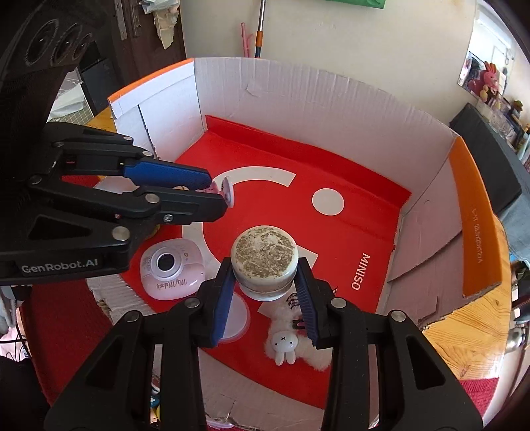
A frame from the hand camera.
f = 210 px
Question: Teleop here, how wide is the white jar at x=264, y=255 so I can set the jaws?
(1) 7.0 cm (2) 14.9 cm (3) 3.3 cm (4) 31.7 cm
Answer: (3)

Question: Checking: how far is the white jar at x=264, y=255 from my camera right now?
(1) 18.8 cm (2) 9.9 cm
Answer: (2)

